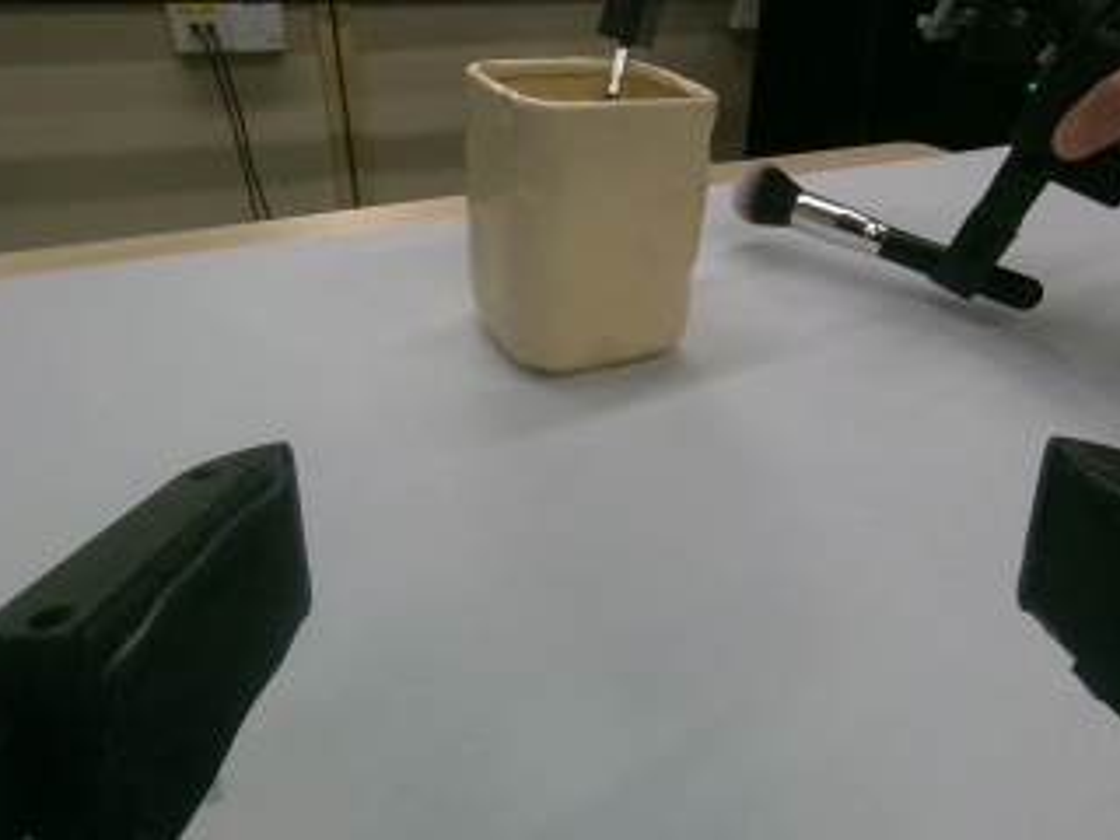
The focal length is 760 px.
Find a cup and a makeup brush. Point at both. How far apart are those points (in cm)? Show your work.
Cup: at (586, 162), depth ≈ 26.2 cm
Makeup brush: at (771, 201), depth ≈ 41.4 cm
Difference across the image ≈ 10.5 cm
Depth difference = 41.4 - 26.2 = 15.2 cm
Total distance = sqrt(difference across the image^2 + depth difference^2) = sqrt(10.5^2 + 15.2^2) = 18.5 cm
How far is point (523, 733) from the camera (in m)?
0.183
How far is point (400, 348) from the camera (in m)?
0.331
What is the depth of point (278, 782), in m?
0.170
